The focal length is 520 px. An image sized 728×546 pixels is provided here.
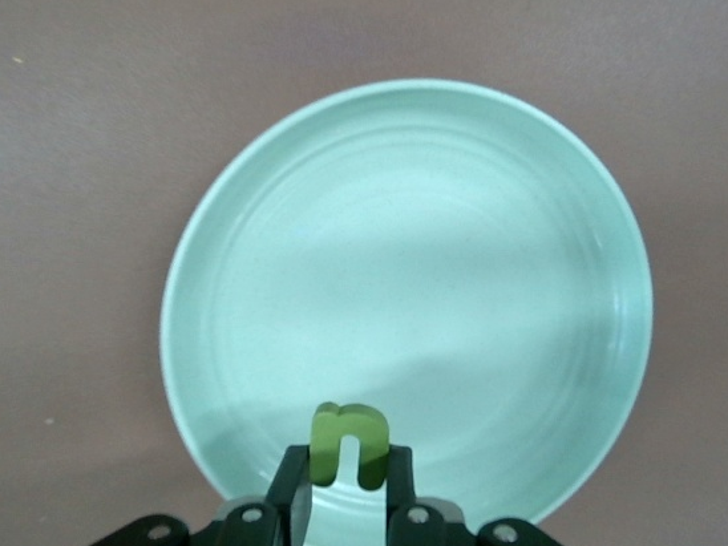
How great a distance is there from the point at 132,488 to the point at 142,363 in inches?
2.24

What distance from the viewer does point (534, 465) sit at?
23.0 cm

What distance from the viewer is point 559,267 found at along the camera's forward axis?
0.22 metres

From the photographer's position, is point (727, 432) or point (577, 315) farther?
point (727, 432)

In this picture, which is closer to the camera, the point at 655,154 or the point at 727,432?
the point at 655,154

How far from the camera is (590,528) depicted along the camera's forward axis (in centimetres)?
25.2

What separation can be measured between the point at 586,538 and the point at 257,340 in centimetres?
19.6

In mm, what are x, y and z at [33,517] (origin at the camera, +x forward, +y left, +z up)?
(218, 140, -104)

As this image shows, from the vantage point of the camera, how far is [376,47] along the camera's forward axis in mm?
207

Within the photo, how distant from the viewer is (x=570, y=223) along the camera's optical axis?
21.3 cm

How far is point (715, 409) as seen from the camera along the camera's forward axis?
25.1cm

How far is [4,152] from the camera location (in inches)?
7.76

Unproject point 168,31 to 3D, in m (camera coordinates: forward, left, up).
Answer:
(0.197, 0.073, 0.090)

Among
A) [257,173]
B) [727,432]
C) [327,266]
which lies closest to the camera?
[257,173]

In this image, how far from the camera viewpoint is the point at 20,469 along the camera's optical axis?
0.705ft

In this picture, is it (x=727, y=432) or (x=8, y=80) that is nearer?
(x=8, y=80)

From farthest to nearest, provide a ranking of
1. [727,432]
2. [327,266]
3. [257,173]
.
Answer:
[727,432]
[327,266]
[257,173]

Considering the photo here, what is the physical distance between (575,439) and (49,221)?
238mm

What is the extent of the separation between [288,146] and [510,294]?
0.11 m

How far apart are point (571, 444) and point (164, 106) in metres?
0.22

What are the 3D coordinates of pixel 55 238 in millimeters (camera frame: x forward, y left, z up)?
(203, 120, 13)

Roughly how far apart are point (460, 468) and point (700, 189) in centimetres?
17.1

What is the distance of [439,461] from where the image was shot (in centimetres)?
23.0
